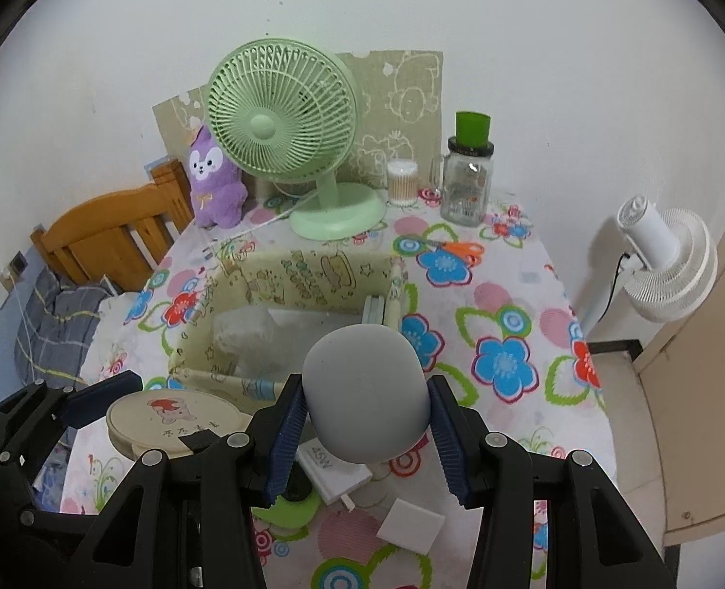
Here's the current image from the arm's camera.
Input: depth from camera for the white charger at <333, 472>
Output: 8.5 in.
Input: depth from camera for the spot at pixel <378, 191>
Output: 22.5 in.
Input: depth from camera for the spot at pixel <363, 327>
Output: 4.6 in.
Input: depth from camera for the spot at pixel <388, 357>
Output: 4.3 in.
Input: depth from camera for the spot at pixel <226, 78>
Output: 10.5 in.
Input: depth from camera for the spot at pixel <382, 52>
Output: 15.4 in.
